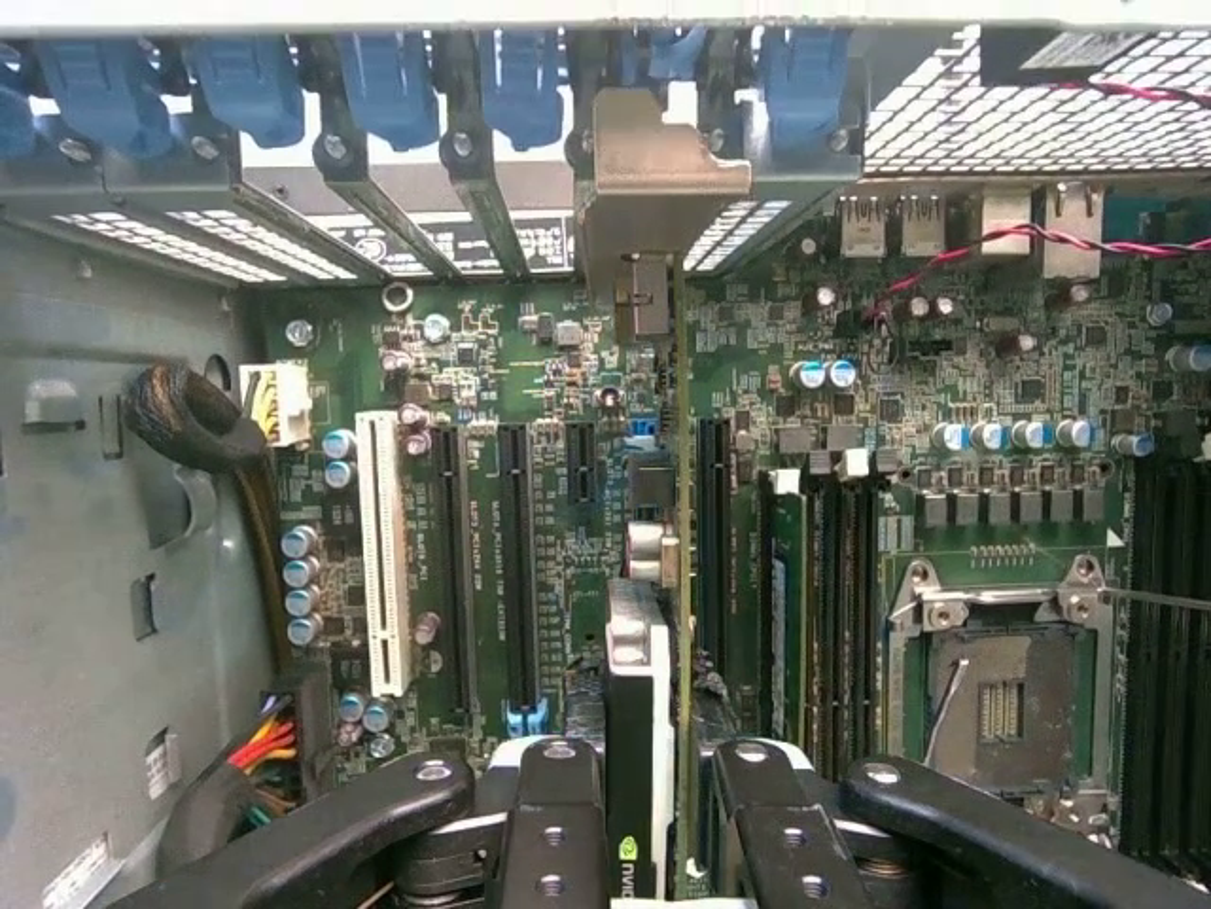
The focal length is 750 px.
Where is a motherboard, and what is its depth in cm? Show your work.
Pixel: (914, 459)
Edge pixels: (278, 470), (1129, 539)
Size in the image = √((1129 − 278)² + (539 − 470)²) = 854 px
True size ≈ 27.5 cm
Depth = focal length × true size / size in the image = 750 × 27.5 / 854 = 24.2 cm
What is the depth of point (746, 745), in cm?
11.2
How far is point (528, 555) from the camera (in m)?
0.233
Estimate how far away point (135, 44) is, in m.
0.106
